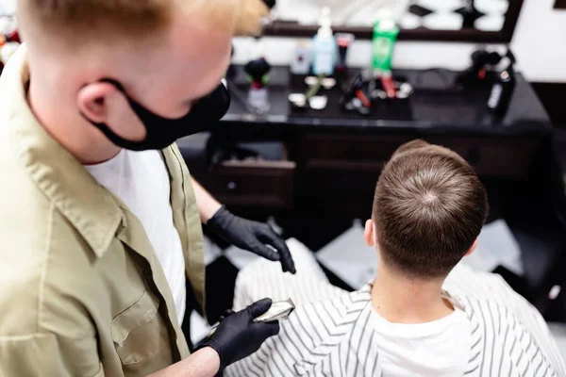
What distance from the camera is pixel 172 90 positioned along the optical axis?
2.63 feet

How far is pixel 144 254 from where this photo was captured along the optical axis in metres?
1.02

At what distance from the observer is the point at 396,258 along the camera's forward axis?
1.20 metres

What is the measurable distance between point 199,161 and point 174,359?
1.06 m

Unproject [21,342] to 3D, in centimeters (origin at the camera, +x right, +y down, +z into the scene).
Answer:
(-41, 24, 78)

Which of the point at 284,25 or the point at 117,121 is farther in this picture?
the point at 284,25

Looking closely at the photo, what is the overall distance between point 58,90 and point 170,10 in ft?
0.73

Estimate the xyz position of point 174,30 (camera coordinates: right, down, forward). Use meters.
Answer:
(-0.16, -0.23, 0.72)

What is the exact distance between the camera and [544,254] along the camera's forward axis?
2297mm

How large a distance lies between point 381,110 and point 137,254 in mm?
1534

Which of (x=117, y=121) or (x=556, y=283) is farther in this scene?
(x=556, y=283)

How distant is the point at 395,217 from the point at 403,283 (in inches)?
7.4

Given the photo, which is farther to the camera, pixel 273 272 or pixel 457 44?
pixel 457 44

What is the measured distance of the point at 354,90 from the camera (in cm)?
230

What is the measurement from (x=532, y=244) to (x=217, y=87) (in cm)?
206

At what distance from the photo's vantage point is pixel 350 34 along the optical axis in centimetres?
243

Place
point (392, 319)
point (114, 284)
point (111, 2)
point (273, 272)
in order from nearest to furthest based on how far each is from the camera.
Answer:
1. point (111, 2)
2. point (114, 284)
3. point (392, 319)
4. point (273, 272)

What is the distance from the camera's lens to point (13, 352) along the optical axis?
2.58 feet

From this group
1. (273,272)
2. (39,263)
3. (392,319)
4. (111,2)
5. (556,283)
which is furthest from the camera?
(556,283)

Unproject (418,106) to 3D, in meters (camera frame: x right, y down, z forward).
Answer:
(0.62, -0.37, 2.31)

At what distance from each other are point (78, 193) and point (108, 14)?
13.2 inches

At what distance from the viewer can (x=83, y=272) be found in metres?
0.86

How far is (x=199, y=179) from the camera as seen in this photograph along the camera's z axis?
2.31 metres
